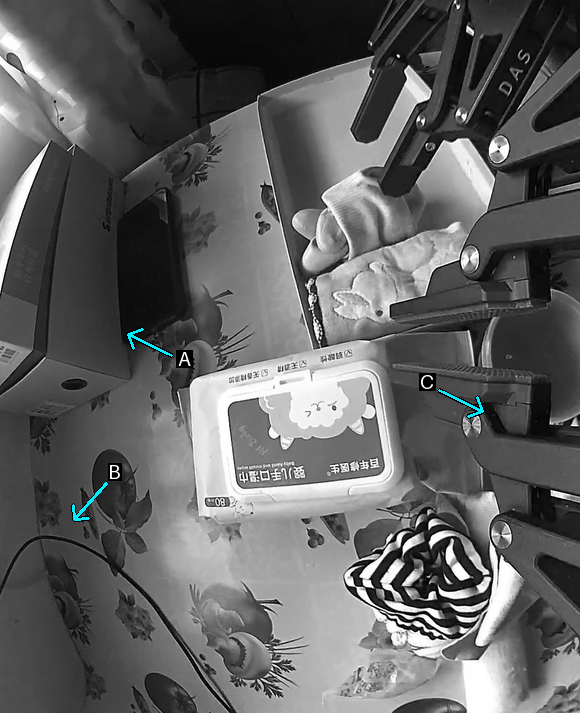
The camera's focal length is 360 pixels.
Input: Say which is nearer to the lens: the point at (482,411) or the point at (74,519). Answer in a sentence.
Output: Of the point at (482,411) and the point at (74,519), the lower depth value goes to the point at (482,411).
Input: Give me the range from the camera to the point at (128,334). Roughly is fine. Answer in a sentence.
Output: In camera coordinates, the point at (128,334) has a depth of 12 inches.
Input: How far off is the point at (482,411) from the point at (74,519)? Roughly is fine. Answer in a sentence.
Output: The distance separating the point at (74,519) and the point at (482,411) is roughly 16 inches.
